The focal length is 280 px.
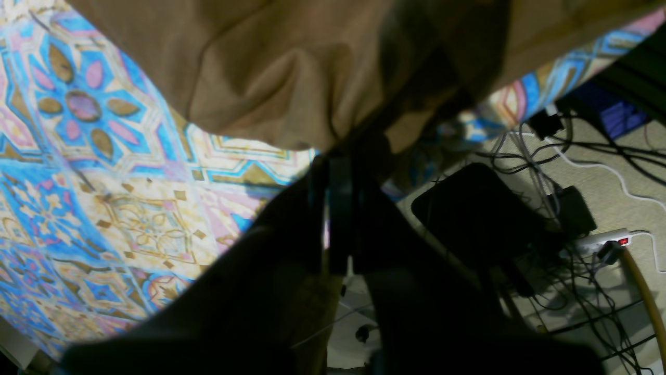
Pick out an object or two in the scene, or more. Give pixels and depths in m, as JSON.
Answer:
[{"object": "power strip", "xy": [603, 240], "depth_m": 0.989}, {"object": "black box", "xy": [478, 208], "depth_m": 1.020}, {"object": "t-shirt", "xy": [271, 78], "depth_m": 0.115}]

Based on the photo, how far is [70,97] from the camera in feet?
0.496

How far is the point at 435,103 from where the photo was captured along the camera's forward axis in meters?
0.111

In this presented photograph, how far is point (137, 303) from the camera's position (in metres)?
0.267

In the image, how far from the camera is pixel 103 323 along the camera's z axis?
0.302 metres

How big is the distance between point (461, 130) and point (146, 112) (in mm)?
161

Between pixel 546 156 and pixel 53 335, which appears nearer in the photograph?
pixel 53 335

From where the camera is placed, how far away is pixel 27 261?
0.858 ft

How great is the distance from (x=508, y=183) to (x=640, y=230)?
1.564 ft

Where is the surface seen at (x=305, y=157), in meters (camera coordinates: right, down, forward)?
(-0.017, -0.017, 0.148)

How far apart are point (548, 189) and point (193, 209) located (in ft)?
3.648

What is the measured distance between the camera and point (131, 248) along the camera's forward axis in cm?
21.9

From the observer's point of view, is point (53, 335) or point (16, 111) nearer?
point (16, 111)

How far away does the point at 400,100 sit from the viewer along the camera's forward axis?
112 mm

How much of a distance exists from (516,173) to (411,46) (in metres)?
1.021

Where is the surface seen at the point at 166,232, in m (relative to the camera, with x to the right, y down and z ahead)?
(-0.123, 0.030, 0.202)

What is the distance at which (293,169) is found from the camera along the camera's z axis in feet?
0.506

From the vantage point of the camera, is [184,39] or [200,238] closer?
[184,39]
